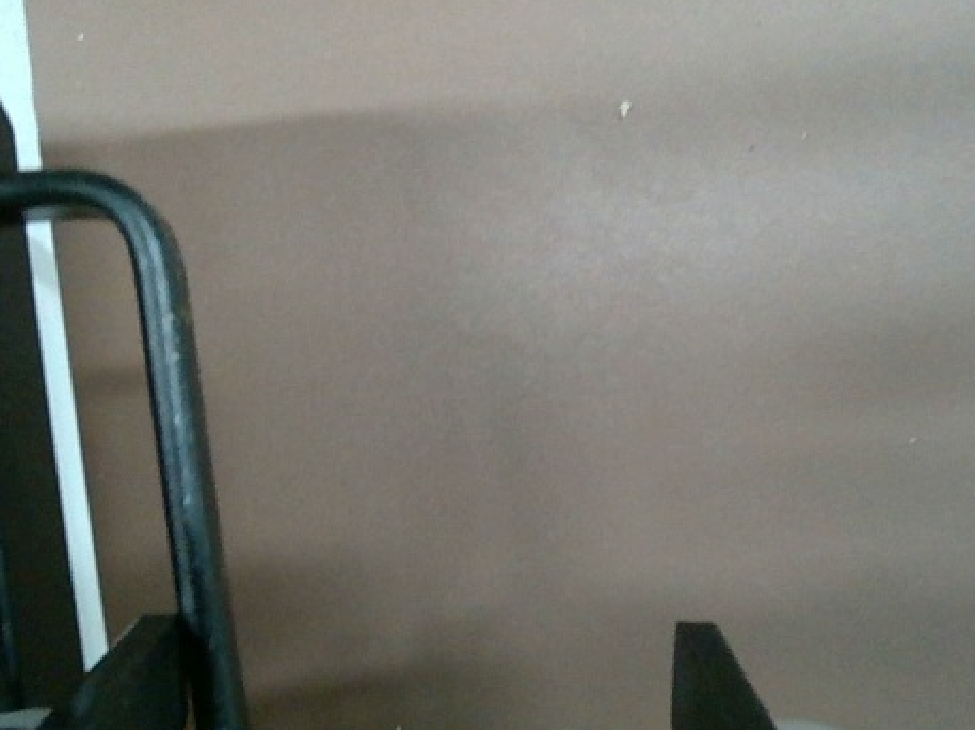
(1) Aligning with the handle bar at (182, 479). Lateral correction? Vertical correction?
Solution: 42 mm to the left, then 43 mm up.
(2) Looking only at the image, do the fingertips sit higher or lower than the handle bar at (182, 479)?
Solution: Lower.
